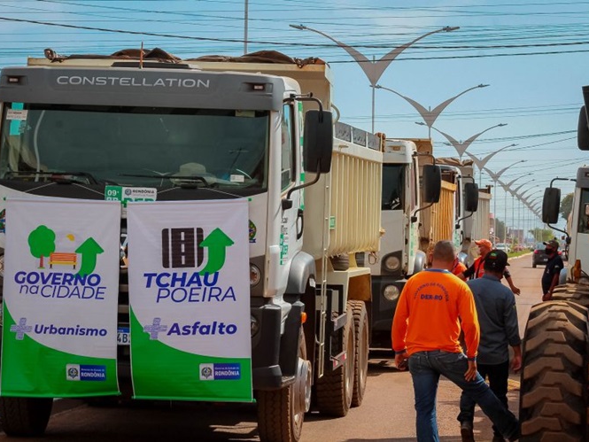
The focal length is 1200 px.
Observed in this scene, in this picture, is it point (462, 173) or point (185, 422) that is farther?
point (462, 173)

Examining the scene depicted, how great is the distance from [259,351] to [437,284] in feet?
4.78

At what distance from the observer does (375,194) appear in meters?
14.9

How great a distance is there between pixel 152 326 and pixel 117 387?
561 mm

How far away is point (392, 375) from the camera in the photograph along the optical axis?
55.8 ft

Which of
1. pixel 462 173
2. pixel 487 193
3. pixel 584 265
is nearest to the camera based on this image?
pixel 584 265

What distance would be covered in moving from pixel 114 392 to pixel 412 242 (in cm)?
974

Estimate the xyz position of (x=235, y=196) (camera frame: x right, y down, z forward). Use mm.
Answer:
(-451, -188, 9125)

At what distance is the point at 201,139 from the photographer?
9258 millimetres

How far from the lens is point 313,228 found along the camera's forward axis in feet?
36.7

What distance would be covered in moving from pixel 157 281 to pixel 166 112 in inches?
52.0

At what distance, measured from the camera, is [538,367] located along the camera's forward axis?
8.14 meters

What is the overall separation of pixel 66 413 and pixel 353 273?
3.35 m

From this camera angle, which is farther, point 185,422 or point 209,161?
point 185,422

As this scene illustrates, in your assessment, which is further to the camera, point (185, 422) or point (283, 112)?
point (185, 422)

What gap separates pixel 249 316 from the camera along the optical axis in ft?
29.6

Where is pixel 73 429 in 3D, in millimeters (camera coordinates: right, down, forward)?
(-2047, 1924, 11102)

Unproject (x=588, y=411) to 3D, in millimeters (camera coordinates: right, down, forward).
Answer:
(1989, 1288, 8124)

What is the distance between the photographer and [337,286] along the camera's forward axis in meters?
12.4

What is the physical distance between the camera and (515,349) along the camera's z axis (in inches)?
386

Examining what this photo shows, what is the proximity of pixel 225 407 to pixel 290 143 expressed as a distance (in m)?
4.09

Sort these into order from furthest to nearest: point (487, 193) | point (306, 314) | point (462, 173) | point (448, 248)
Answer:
point (487, 193), point (462, 173), point (306, 314), point (448, 248)

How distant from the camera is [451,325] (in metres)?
8.72
